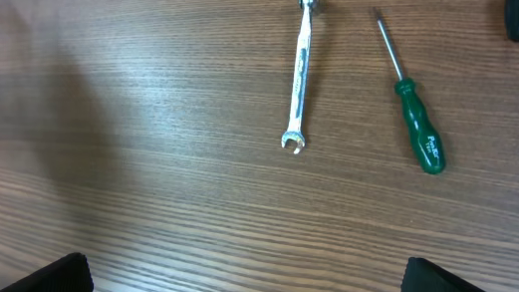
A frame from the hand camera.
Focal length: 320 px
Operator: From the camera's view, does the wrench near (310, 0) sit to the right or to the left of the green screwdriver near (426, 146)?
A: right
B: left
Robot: B
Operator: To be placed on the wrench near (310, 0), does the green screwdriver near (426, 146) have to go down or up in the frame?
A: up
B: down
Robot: A
